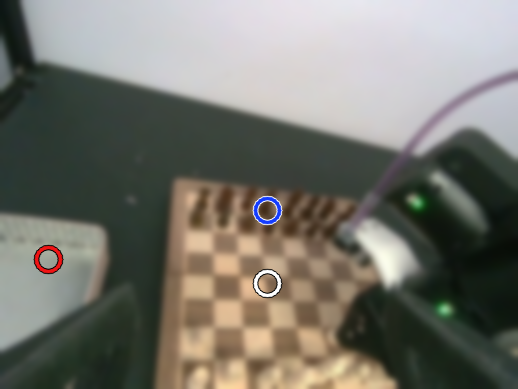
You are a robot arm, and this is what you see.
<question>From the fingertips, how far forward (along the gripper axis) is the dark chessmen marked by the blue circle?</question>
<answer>Approximately 30.9 centimetres.</answer>
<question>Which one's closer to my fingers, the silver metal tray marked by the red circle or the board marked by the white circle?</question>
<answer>Nearer: the board</answer>
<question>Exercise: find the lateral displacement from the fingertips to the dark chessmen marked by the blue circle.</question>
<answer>Best guess: 0.5 centimetres right.</answer>
